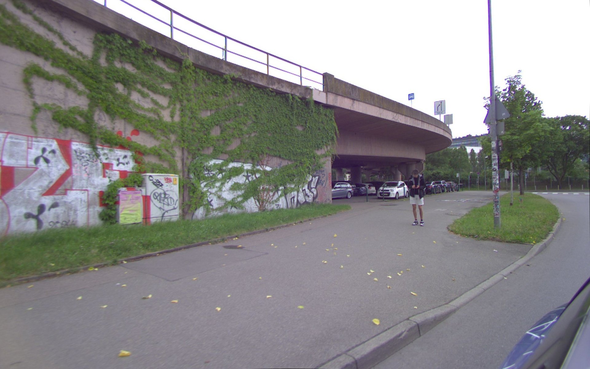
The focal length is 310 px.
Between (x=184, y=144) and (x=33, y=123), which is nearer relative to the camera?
(x=33, y=123)

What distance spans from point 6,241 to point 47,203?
1.12 meters

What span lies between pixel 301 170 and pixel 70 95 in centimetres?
992

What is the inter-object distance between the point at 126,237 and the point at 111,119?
11.5 ft

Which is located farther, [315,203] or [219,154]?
[315,203]

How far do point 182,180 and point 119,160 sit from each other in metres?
2.10

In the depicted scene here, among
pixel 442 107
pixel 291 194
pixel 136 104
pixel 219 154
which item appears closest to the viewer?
pixel 136 104

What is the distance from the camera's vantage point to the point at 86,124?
24.9 ft

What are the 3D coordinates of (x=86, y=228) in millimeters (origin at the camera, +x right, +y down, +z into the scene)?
(-4587, 1024, 6835)

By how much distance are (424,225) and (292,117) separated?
7.70 m

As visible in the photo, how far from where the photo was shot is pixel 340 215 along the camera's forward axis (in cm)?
1251

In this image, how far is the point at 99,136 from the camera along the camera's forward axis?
310 inches

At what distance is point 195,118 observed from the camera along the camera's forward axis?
1072cm

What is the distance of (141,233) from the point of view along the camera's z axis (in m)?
7.01

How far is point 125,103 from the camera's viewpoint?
8.55 metres

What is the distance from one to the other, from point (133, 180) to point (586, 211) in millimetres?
20133

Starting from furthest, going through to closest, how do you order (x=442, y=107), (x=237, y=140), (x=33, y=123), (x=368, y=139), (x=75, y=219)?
(x=442, y=107)
(x=368, y=139)
(x=237, y=140)
(x=75, y=219)
(x=33, y=123)

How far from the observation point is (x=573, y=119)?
53318 millimetres

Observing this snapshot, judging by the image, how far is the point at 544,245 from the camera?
6.92m

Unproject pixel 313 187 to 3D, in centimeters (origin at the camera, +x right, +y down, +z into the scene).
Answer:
(117, 31, 1602)

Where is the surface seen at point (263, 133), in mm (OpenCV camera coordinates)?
(-1216, -1991, 13350)

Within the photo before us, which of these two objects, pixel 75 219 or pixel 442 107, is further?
pixel 442 107

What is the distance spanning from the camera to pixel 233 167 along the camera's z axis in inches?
474
